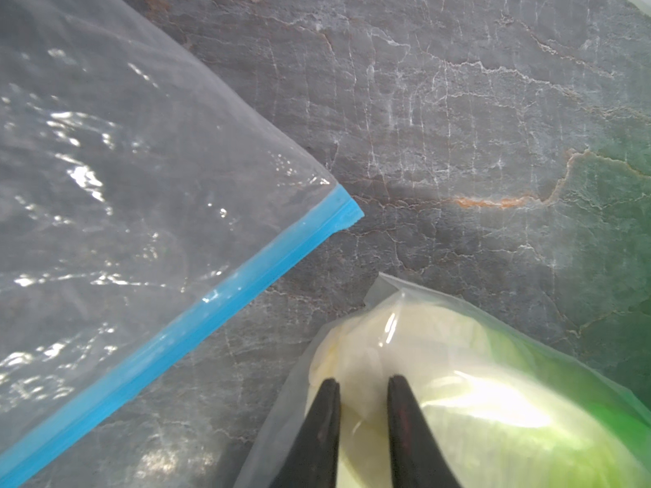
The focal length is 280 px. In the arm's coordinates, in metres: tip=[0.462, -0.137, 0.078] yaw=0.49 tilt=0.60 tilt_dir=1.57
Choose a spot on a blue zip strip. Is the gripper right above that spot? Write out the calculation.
Blue zip strip: at (334, 215)
Going straight down, the gripper lands at: (325, 340)
Offset right in the image ≈ -0.006 m (as if seen from straight overhead; perspective puts the point's pixel right of the landing spot)
Offset up in the image ≈ 0.059 m
Image right, in the arm's axes = (cos(yaw), sin(yaw)) = (cos(0.49), sin(0.49)) = (0.882, 0.471)
Image up, in the arm's axes = (-sin(yaw), cos(yaw)) = (-0.471, 0.882)
Move = offset right × image right + offset up × image up = -0.006 × (0.882, 0.471) + 0.059 × (-0.471, 0.882) = (-0.033, 0.049) m
Target = tip + move = (0.462, -0.137) + (-0.033, 0.049) = (0.429, -0.088) m
Distance to move = √((-0.033)² + 0.049²) = 0.059 m
Lined up (within 0.02 m)? 0.059 ≥ 0.02, so no
